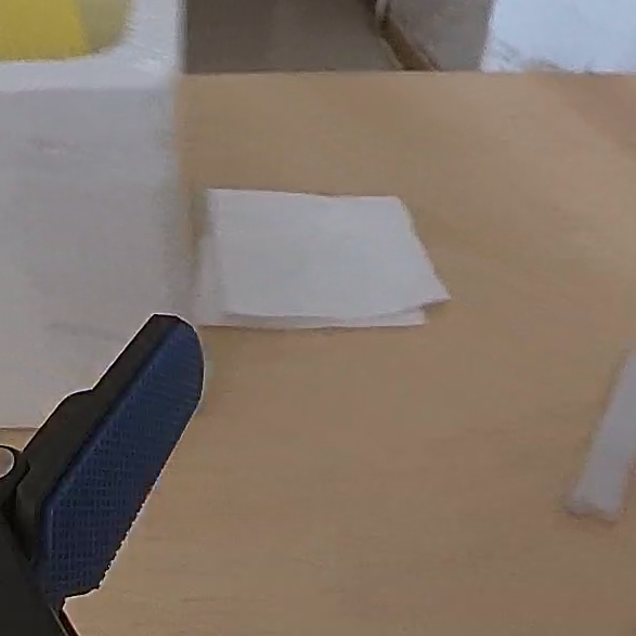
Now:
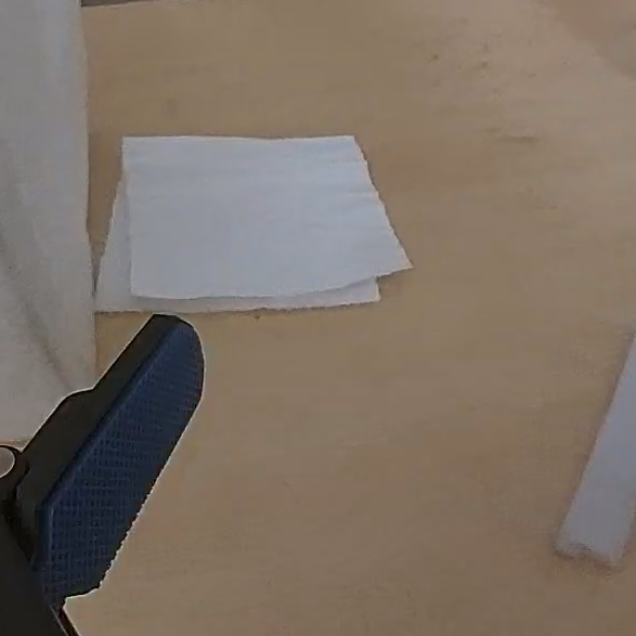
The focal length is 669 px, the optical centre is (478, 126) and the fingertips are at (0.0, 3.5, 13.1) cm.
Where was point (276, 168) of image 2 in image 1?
[339, 219]
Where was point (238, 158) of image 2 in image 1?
[307, 210]
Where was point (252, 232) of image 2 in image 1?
[324, 267]
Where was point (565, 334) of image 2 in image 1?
[571, 352]
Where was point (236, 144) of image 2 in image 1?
[304, 199]
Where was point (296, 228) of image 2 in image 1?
[358, 266]
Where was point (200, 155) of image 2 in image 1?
[275, 206]
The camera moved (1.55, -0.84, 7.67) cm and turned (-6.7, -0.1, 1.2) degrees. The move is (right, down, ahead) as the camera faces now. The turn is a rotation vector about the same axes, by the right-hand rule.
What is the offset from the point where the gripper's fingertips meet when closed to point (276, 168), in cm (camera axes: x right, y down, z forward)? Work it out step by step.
Same point in image 1: (339, 219)
Lens distortion: small
Corrected for the turn = (339, 219) rotated by (6.7, 0.1, -1.2) degrees = (343, 143)
Parallax in x = 343 - 276 = 67 px
Pixels from centre = 343 - 478 = -135 px
Depth = (focal length * move right - pixels from centre * move ahead) / parallax = (669 * 1.55 - (-135) * 7.67) / 67 = (1036.95 - (-1035.45)) / 67 = 2072.4 / 67 = 30.9 cm
Right of the camera ~ -9.6 cm
Down from the camera ~ 2.0 cm
Offset = (right, down, depth) - fingertips = (-9.6, 2.0, 30.9) - (0.0, 3.5, 13.1) = (-9.6, -1.5, 17.8) cm
Between the fingers? no
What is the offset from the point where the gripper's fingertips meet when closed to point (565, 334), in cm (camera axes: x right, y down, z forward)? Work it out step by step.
Same point in image 1: (571, 352)
Lens distortion: too large to triangulate
Depth ~ 26.4 cm
Right of the camera ~ 3.6 cm
Down from the camera ~ 8.5 cm
Offset = (right, down, depth) - fingertips = (3.6, 8.5, 26.4) - (0.0, 3.5, 13.1) = (3.6, 5.0, 13.3) cm
Between the fingers? no
